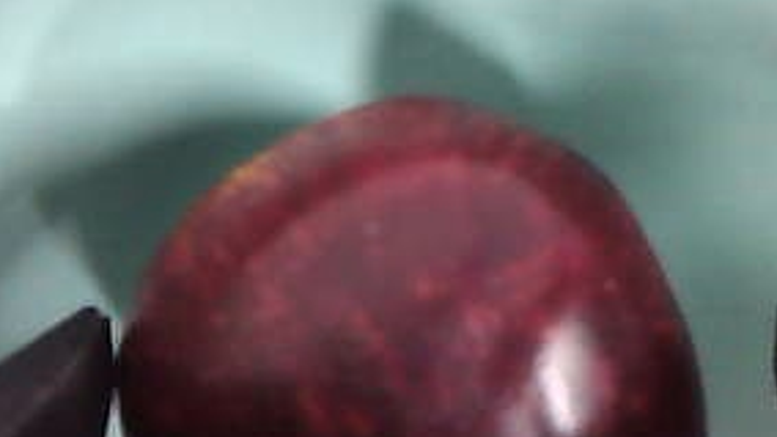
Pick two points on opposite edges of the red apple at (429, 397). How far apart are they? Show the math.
Real span ≈ 5.4 cm
Edges: (122, 397), (698, 397)
Apparent span = 698 - 122 = 576 px
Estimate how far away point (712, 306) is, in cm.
15.8
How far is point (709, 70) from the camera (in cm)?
14.5
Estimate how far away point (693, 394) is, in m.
0.119
